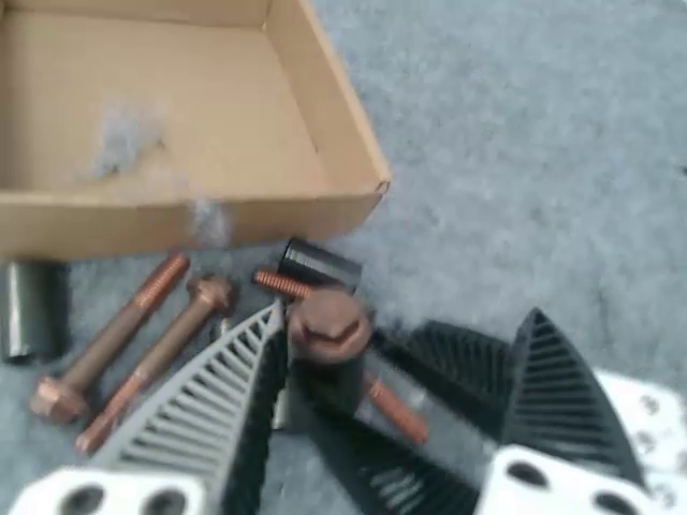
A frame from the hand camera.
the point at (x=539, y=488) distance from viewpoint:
74mm
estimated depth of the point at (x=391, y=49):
298mm
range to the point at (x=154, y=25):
255mm
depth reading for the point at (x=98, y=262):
187mm
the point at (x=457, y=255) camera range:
238mm
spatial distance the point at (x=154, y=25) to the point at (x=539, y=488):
272mm
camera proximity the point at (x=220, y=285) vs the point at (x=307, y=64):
The point at (x=220, y=285)
